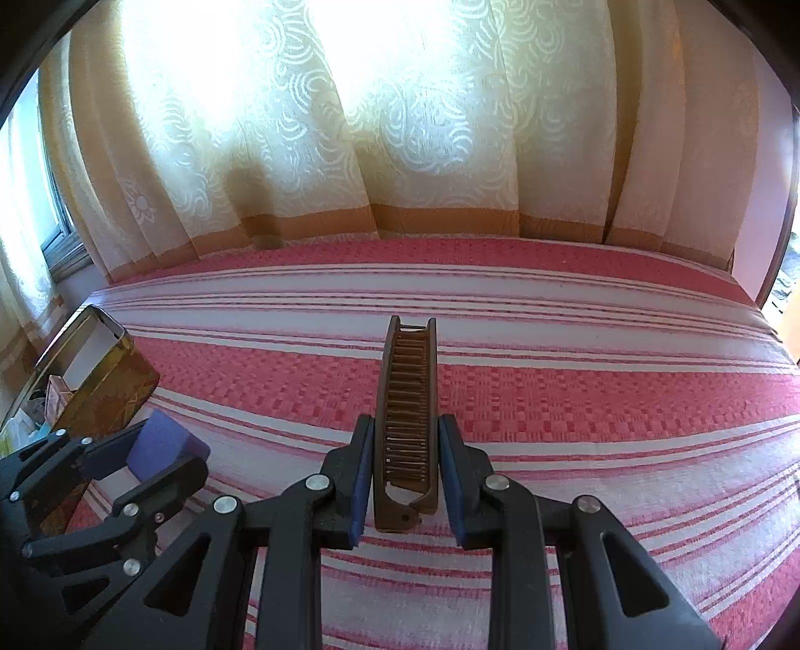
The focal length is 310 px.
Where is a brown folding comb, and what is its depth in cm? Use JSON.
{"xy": [408, 401], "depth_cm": 12.1}
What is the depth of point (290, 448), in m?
0.151
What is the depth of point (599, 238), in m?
0.278
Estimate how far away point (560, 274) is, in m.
0.247
